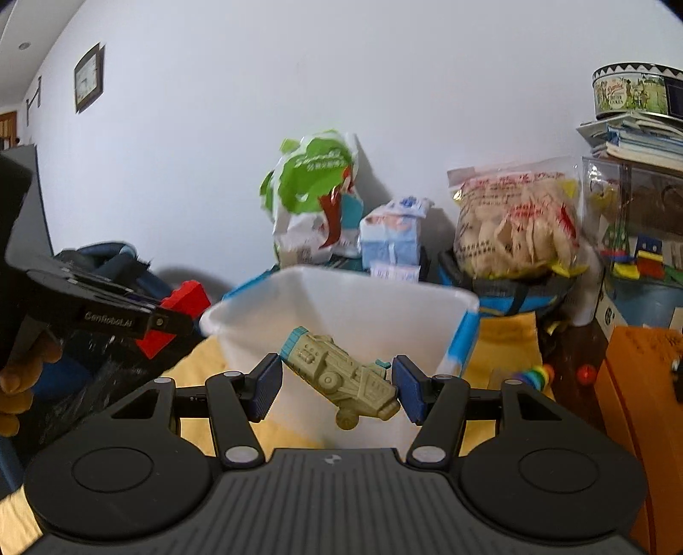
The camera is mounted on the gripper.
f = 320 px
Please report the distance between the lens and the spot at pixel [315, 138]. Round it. From where the picture was taken, the spot at pixel [315, 138] is about 63 cm away.
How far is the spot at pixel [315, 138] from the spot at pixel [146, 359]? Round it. Measured in 3D, the distance from the spot at pixel [315, 138] to the spot at pixel [146, 359] is 67 cm.
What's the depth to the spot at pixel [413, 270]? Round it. Looking through the camera, the spot at pixel [413, 270] is about 52 cm away.
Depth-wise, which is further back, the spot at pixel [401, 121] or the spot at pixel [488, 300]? Depth comparison of the spot at pixel [401, 121] and the spot at pixel [488, 300]: the farther is the spot at pixel [401, 121].
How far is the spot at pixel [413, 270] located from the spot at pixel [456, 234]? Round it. Straight-line distance, the spot at pixel [413, 270] to the spot at pixel [456, 234]: 11 cm.
